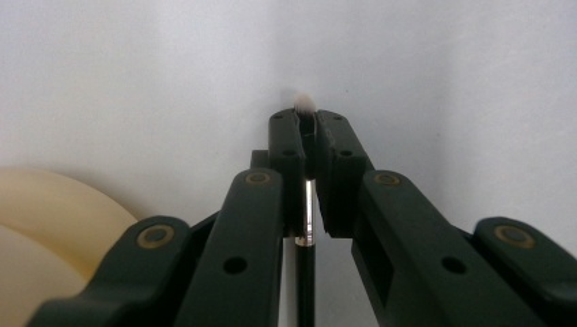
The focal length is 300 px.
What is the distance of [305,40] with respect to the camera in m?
0.10

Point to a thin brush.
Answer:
(309,217)

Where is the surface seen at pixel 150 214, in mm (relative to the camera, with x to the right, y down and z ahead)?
(-52, 19, 110)

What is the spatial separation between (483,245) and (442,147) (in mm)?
56

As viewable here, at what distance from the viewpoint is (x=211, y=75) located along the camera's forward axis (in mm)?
101

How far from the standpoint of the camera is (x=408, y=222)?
0.203 feet

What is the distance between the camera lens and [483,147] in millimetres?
109

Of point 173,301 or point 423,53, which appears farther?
point 423,53

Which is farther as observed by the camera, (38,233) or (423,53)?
(423,53)

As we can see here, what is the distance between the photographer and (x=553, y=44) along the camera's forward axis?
0.10 metres

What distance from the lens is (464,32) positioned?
0.10 meters

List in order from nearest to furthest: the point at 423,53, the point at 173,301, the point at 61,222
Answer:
1. the point at 173,301
2. the point at 61,222
3. the point at 423,53

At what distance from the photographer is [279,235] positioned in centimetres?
6.4

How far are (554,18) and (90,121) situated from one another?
0.541 ft

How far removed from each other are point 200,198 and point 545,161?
13.0cm

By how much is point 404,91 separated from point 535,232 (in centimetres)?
6.0

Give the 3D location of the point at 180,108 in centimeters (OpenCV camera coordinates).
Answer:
(-3.8, -1.9, 10.3)

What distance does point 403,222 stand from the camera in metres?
0.06
